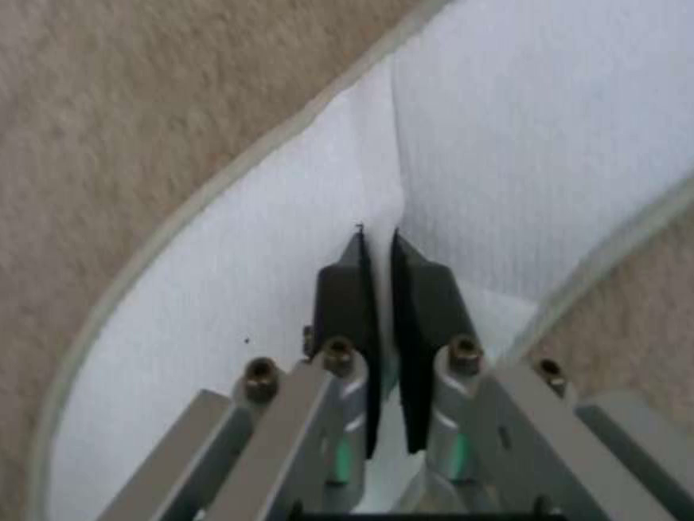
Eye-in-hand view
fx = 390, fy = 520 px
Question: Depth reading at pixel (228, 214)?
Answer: The depth is 13.6 cm.

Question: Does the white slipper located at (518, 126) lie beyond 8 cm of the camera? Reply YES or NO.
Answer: YES

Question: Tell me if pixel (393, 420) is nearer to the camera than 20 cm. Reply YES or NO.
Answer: YES

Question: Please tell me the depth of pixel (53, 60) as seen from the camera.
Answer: Estimated at 14.4 cm.

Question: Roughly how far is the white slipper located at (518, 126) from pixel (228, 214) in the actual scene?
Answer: Straight line: 10.3 cm.

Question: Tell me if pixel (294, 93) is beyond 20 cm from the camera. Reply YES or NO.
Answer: NO

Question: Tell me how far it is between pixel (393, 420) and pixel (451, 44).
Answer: I get 9.9 cm.

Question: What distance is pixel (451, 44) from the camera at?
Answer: Looks like 13.1 cm.

